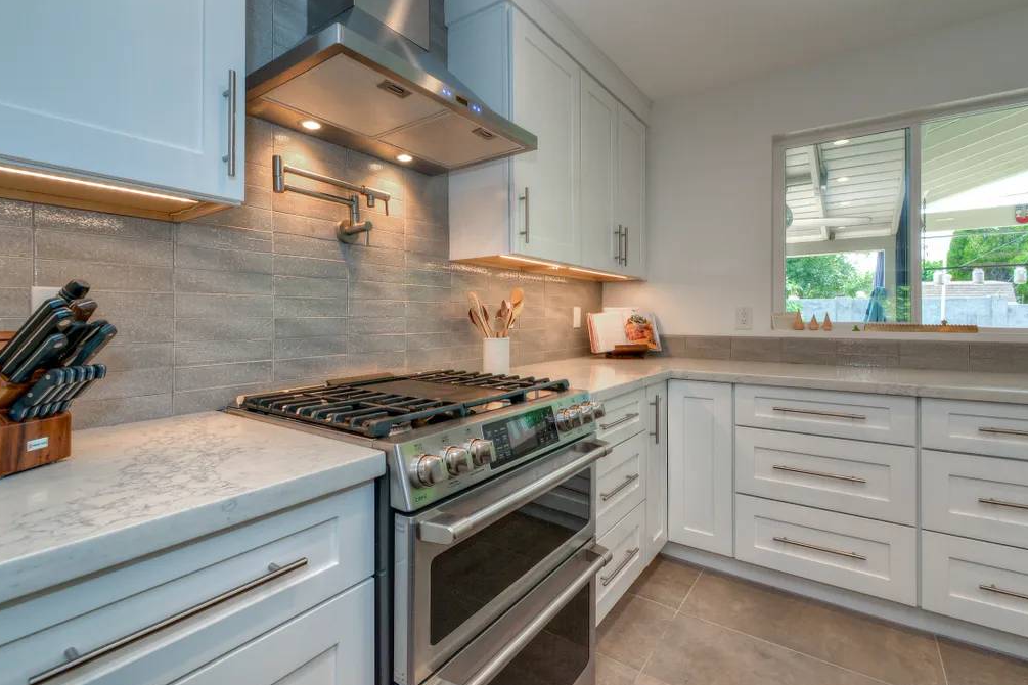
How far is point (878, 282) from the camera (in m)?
2.412
